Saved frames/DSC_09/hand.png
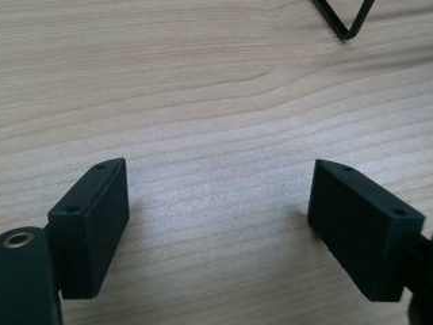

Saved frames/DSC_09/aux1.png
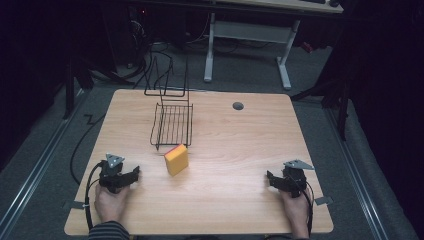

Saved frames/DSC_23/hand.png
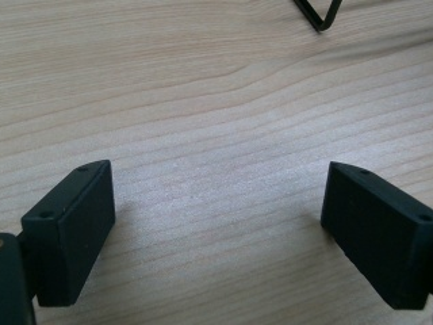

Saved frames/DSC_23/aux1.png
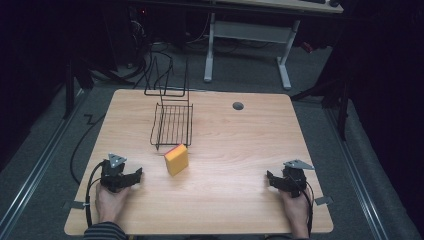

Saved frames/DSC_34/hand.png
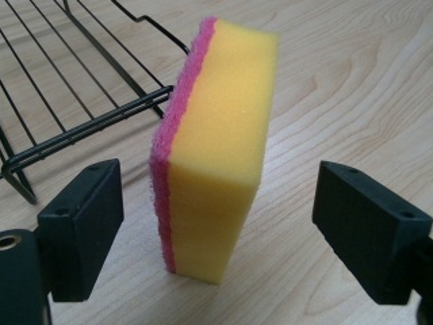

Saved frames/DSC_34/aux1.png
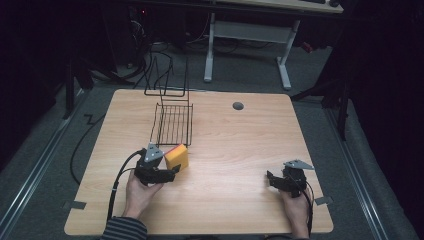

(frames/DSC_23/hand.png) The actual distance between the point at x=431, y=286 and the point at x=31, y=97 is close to 0.153m.
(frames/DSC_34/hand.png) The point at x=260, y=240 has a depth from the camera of 0.179m.
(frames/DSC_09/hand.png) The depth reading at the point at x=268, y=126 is 0.129m.
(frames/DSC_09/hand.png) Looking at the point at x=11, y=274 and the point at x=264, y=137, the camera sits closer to the point at x=11, y=274.
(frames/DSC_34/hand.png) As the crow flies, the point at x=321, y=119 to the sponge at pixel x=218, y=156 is 0.191m.
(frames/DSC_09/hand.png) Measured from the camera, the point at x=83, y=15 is 0.158m away.
